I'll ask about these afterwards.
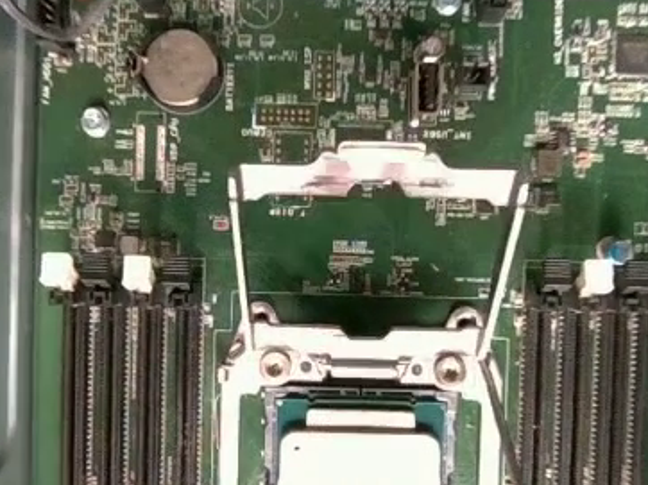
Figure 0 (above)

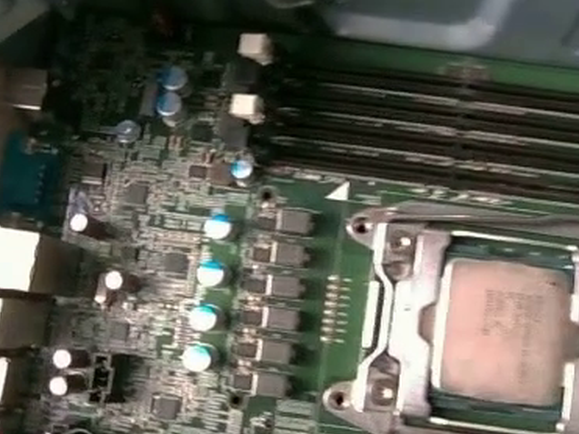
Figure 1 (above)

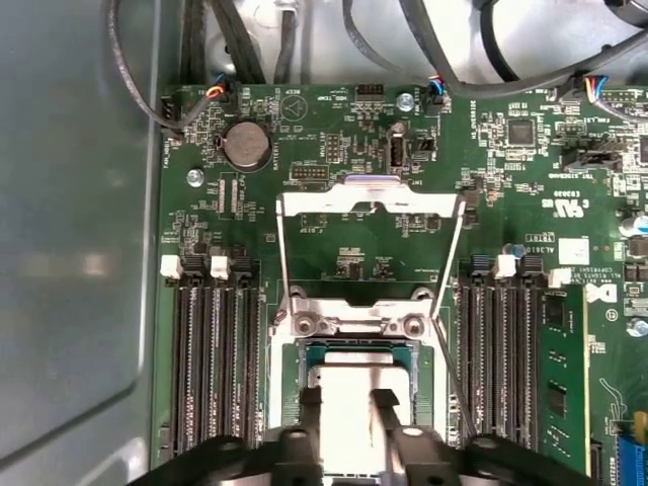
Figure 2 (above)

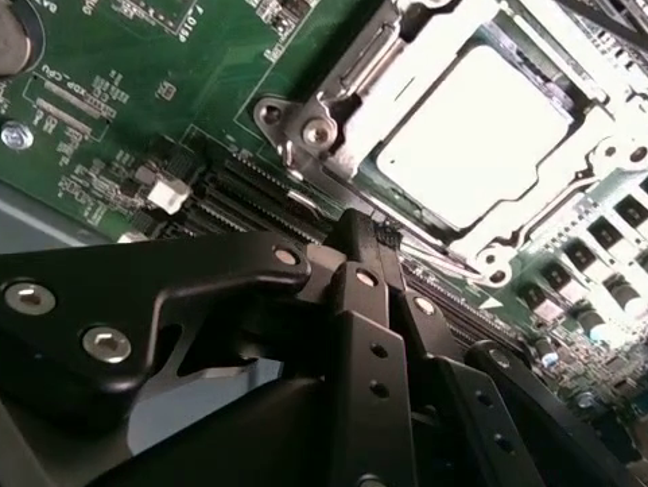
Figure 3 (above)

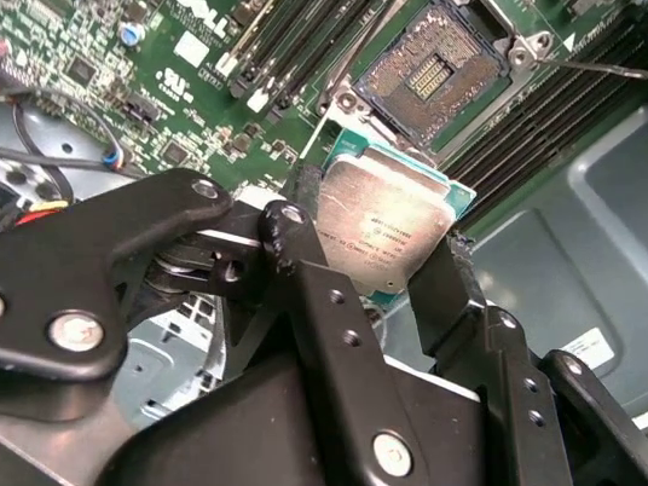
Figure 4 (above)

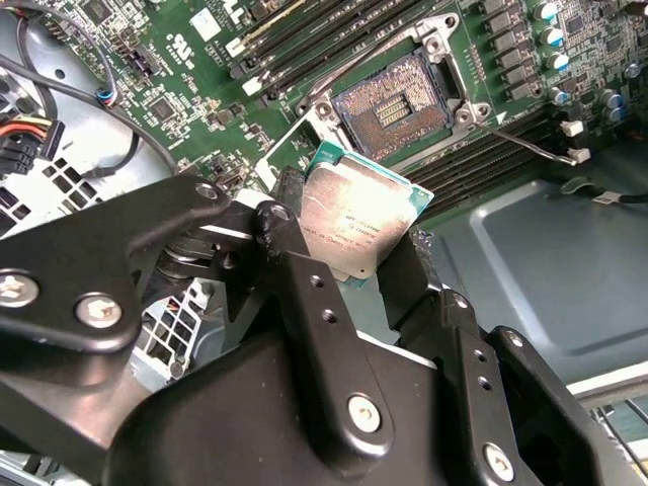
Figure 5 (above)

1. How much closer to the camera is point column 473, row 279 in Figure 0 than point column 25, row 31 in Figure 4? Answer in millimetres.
41
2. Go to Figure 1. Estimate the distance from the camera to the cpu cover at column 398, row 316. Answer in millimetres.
189
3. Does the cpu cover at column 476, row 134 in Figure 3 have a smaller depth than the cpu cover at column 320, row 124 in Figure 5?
yes
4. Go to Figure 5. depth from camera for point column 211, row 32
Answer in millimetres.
220
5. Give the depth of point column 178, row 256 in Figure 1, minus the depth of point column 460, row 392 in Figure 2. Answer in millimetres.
33
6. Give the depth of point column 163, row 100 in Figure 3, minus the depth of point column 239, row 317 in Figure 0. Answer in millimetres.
-47
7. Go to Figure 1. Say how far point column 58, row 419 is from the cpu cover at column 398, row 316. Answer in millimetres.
112
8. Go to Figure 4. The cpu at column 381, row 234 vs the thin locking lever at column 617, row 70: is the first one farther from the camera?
no
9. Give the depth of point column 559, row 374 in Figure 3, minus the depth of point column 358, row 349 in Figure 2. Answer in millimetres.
45
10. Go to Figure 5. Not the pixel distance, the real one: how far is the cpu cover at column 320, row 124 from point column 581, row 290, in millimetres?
169
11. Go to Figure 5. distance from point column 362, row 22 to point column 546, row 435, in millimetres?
207
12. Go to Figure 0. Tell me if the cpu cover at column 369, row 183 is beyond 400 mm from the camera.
no
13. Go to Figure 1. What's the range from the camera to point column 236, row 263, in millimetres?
203
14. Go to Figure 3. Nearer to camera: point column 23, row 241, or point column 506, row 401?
point column 506, row 401
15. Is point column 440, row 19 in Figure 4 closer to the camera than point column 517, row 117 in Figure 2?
no
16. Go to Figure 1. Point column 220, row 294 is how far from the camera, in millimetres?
201
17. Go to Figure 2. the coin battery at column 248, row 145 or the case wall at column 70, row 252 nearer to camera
case wall
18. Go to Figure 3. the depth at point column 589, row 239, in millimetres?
177
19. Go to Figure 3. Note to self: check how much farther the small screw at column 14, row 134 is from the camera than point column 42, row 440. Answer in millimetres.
80
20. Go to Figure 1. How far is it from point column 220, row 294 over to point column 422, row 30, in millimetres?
110
